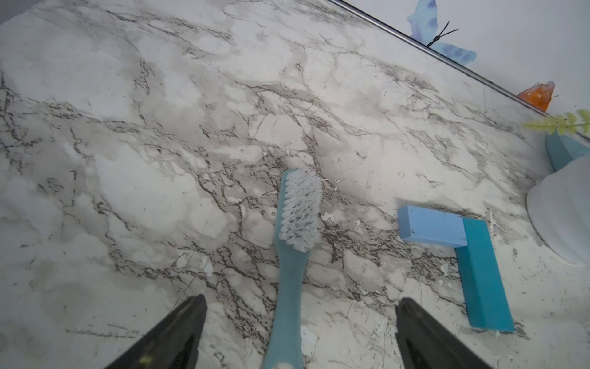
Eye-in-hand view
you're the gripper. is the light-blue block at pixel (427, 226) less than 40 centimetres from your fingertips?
yep

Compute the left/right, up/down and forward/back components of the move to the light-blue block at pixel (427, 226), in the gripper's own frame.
12.1 centimetres right, 3.0 centimetres down, 9.6 centimetres forward

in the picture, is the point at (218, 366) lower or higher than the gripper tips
lower

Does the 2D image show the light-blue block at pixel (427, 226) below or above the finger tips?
above

